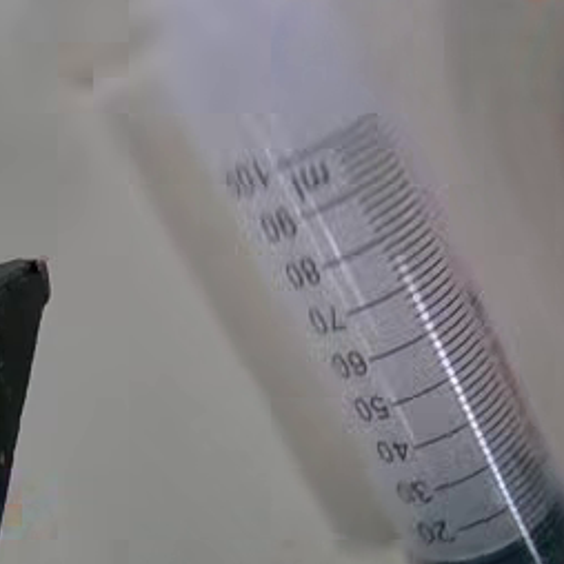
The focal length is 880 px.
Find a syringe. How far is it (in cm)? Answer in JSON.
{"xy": [298, 141], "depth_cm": 15.1}
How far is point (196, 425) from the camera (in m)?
0.167
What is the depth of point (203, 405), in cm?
16.8
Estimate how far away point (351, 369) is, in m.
0.155
